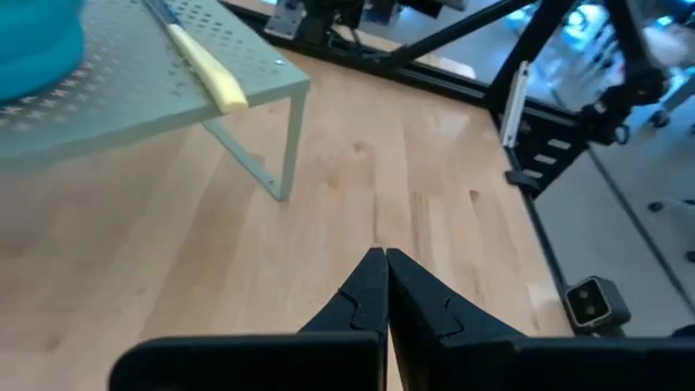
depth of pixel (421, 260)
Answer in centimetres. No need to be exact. About 39 cm from the camera.
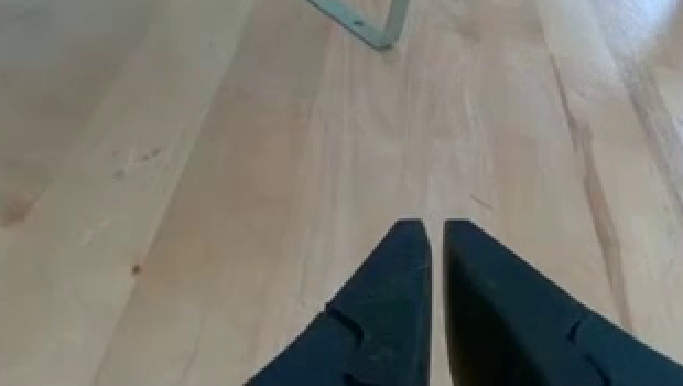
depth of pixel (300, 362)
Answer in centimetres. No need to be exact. About 7 cm from the camera.
